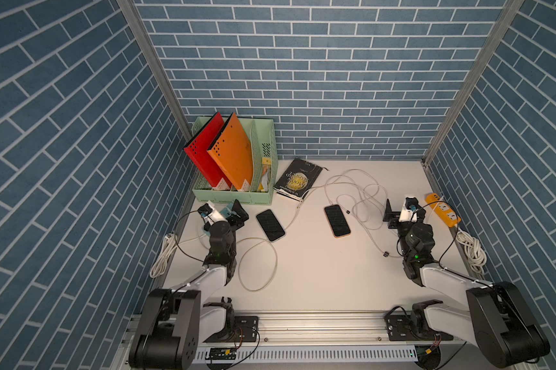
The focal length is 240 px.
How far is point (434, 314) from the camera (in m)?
0.619
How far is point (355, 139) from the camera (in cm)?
117.6
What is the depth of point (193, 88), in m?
0.972
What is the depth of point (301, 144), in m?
1.200
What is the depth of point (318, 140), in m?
1.180
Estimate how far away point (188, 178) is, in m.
1.161
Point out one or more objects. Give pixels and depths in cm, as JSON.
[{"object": "red folder", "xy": [195, 149], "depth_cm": 87.6}, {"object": "orange folder", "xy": [234, 150], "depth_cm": 100.5}]
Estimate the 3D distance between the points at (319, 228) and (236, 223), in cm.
34.9
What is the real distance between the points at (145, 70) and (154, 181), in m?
0.400
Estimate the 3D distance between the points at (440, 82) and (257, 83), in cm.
73.6
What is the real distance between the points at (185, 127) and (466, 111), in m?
1.217
